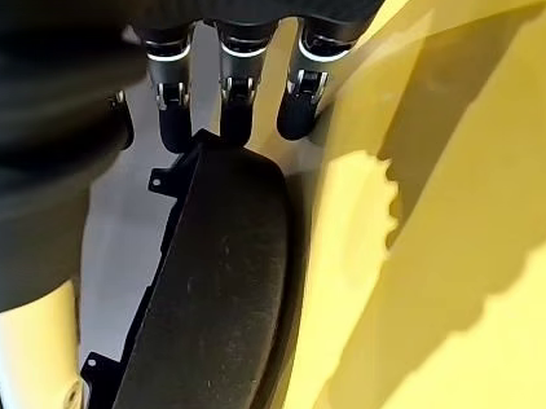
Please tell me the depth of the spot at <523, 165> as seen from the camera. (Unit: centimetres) 9.8 centimeters
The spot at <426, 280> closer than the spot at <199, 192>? yes
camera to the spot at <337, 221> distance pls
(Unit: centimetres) 14.1 centimeters
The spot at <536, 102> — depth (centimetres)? 10.0 centimeters
